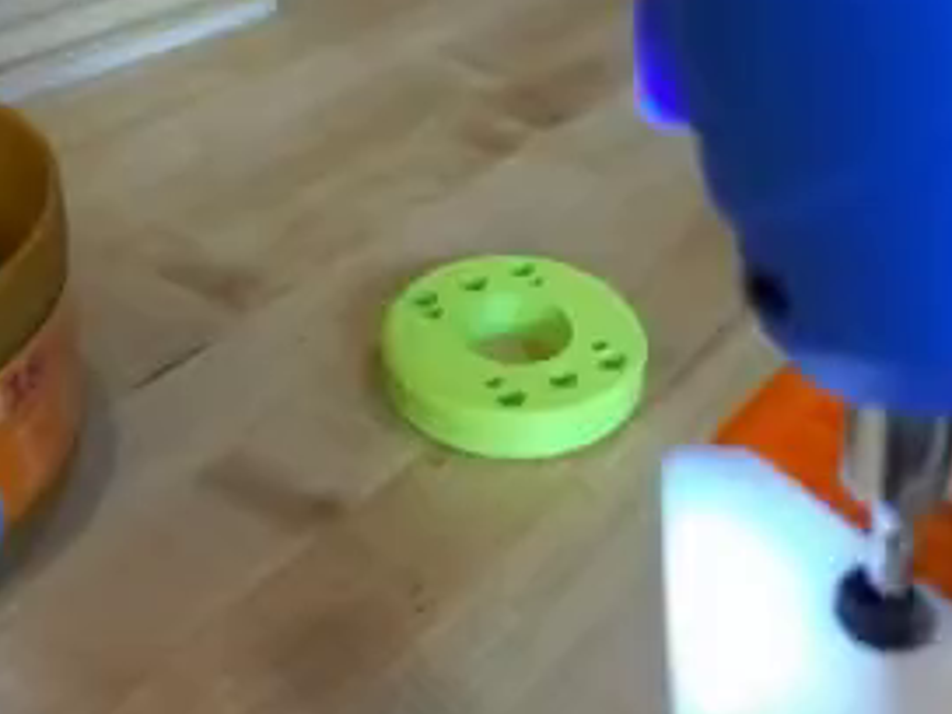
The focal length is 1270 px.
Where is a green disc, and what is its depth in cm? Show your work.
Position in the image: (509, 330)
Edge pixels: (383, 357), (645, 357)
Size in the image = 645 − 383 = 262 px
Physical size ≈ 8.5 cm
Depth = focal length × physical size ÷ size in the image = 1270 × 8.5 ÷ 262 = 41.2 cm
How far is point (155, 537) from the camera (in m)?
0.364
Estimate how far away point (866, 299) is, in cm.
13.2
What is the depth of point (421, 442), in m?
0.403
